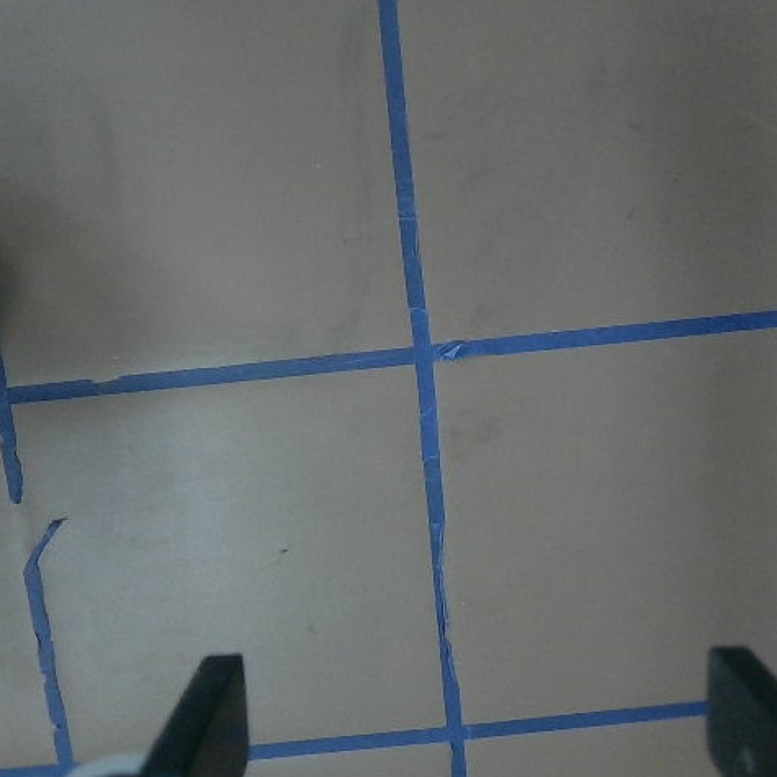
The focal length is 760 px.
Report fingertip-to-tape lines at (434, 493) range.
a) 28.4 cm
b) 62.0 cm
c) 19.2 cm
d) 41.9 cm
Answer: a
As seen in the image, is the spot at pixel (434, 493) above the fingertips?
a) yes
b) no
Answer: a
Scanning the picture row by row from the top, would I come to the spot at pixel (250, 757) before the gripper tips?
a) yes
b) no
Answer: b
